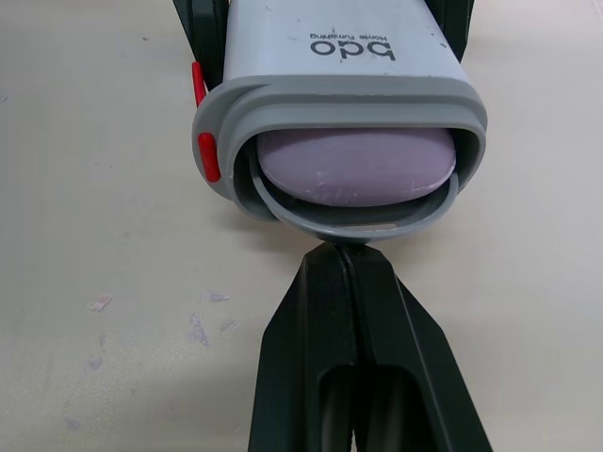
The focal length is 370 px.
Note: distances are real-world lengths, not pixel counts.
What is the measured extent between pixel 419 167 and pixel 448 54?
0.121 feet

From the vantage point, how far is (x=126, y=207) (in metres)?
0.121

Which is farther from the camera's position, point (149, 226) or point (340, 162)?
point (149, 226)

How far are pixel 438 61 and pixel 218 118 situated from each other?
5.7 centimetres

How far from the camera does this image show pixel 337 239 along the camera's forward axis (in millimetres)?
85

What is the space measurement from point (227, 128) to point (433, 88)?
48 millimetres

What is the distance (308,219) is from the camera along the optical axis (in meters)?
0.086

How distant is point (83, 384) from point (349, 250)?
0.080 metres

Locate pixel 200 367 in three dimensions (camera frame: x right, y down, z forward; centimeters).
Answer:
(-2.9, 3.9, 10.3)

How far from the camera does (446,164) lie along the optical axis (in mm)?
88

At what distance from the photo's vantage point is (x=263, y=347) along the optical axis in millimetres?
64

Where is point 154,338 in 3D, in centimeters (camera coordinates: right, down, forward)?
(-4.2, 3.2, 10.5)

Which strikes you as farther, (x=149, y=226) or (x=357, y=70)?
(x=149, y=226)

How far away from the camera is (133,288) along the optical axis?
11.0 cm

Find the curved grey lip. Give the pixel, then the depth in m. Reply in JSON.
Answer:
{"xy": [310, 222], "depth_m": 0.084}

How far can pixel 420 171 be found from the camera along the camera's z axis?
0.086m

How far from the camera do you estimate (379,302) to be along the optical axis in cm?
6.6
